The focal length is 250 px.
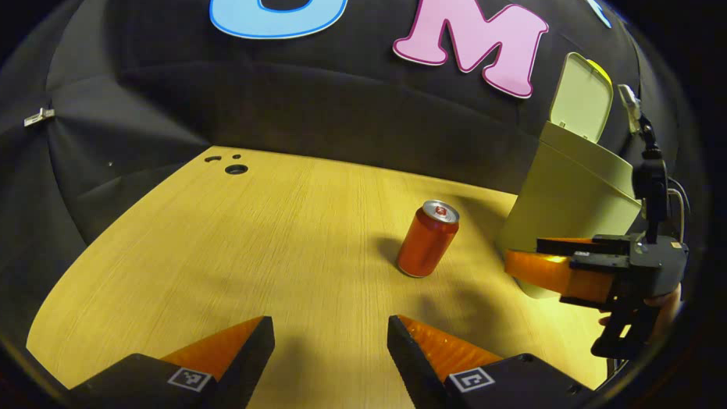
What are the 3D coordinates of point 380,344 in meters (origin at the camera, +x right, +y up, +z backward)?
(0.026, -0.181, -0.246)

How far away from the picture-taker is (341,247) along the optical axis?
0.379 meters

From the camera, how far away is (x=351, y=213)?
1.511 feet

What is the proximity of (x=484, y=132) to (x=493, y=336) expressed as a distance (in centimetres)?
50.8

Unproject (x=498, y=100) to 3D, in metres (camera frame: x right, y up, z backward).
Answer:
(0.330, 0.279, -0.487)

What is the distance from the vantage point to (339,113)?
1.717 ft

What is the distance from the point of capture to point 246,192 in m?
0.447

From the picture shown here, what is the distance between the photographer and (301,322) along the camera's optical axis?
251 mm

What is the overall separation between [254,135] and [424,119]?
0.407 meters

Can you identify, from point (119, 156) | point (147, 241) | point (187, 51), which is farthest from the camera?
point (119, 156)

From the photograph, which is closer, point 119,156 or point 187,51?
point 187,51

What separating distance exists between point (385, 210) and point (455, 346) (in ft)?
1.301

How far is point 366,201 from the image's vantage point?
508 mm

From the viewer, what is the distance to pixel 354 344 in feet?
0.788

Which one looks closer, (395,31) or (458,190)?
(395,31)

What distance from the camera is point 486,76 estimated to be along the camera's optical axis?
0.446 m

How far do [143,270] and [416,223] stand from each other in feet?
1.268

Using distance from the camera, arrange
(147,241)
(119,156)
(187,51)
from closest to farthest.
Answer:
(147,241), (187,51), (119,156)

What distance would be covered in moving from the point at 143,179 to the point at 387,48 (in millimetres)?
709

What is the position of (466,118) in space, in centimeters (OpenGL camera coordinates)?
(25.0, 23.0, -52.8)

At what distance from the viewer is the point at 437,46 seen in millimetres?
406

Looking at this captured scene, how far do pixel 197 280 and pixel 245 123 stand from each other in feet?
1.433

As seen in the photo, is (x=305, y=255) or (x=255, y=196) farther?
(x=255, y=196)
